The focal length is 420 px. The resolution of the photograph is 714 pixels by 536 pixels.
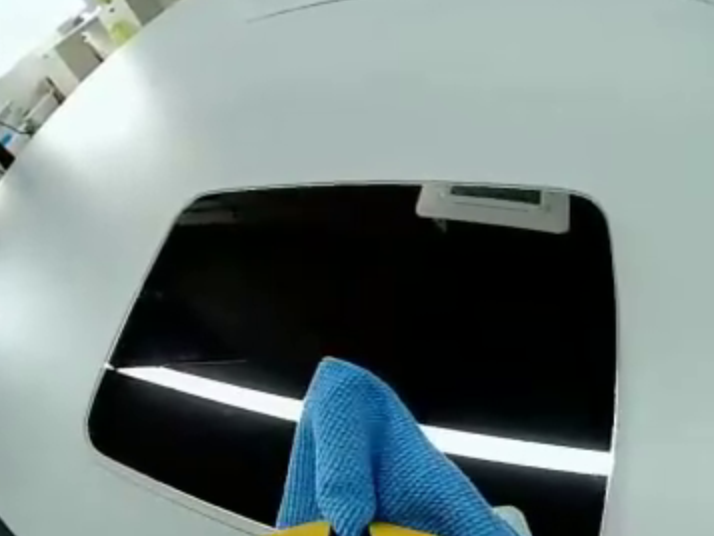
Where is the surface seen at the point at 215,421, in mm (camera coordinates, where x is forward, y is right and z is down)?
(154, -57, 60)

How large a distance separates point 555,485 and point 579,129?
0.183 m

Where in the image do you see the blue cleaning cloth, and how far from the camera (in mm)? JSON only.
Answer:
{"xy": [375, 471], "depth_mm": 105}

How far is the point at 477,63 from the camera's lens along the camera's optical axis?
26.5 cm

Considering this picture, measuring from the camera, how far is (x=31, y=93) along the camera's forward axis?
323.0 centimetres

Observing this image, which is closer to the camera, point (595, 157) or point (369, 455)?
point (369, 455)

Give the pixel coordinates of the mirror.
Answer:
(365,331)

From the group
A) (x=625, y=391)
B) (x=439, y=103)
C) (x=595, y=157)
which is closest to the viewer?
(x=625, y=391)

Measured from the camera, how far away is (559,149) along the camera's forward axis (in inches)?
7.72

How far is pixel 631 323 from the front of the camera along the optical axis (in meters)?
0.135

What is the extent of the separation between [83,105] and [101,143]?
269 mm

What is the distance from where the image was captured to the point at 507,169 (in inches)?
7.71

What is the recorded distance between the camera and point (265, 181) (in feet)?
0.787

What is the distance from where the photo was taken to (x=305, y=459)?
0.113 metres

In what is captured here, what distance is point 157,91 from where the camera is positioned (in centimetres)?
42.5

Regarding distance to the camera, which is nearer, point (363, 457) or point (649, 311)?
point (363, 457)

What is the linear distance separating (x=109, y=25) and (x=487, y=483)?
14.193ft

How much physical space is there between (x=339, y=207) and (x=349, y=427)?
4.74 inches

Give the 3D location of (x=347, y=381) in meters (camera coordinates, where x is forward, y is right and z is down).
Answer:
(0.122, -0.003, 0.034)
